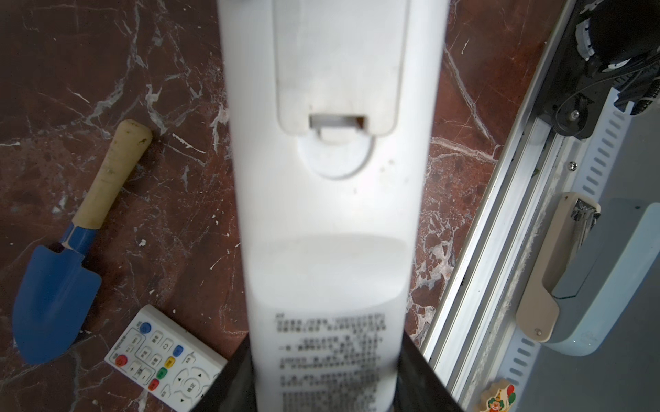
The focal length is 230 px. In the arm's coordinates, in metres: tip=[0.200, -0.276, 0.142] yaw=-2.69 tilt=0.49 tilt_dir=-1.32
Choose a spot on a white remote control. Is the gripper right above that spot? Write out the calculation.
White remote control: at (329, 214)
Spot straight below the gripper: (326, 339)
Error right in the picture ≈ -0.003 m
Error up in the picture ≈ 0.048 m
Picture right, in the arm's axes = (cos(yaw), sin(yaw)) = (cos(-2.69), sin(-2.69)) = (-0.900, -0.436)
Picture up, in the arm's axes = (-sin(yaw), cos(yaw)) = (0.436, -0.900)
Move = error right · picture right + error up · picture up = -0.003 · (-0.900, -0.436) + 0.048 · (0.436, -0.900) = (0.024, -0.042) m
Target = tip + move = (0.200, -0.276) + (0.024, -0.042) = (0.224, -0.318) m
Length of the move = √(0.024² + (-0.042)²) = 0.048 m
Lined up (within 0.02 m)? 0.048 ≥ 0.02, so no
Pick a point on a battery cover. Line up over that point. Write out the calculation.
Battery cover: at (337, 64)
Spot straight below the gripper: (326, 339)
Error right in the picture ≈ -0.003 m
Error up in the picture ≈ 0.078 m
Picture right, in the arm's axes = (cos(yaw), sin(yaw)) = (cos(-2.69), sin(-2.69)) = (-0.900, -0.436)
Picture up, in the arm's axes = (-sin(yaw), cos(yaw)) = (0.436, -0.900)
Move = error right · picture right + error up · picture up = -0.003 · (-0.900, -0.436) + 0.078 · (0.436, -0.900) = (0.037, -0.069) m
Target = tip + move = (0.200, -0.276) + (0.037, -0.069) = (0.237, -0.345) m
Length of the move = √(0.037² + (-0.069)²) = 0.078 m
Already lined up (within 0.02 m)? 0.078 ≥ 0.02, so no
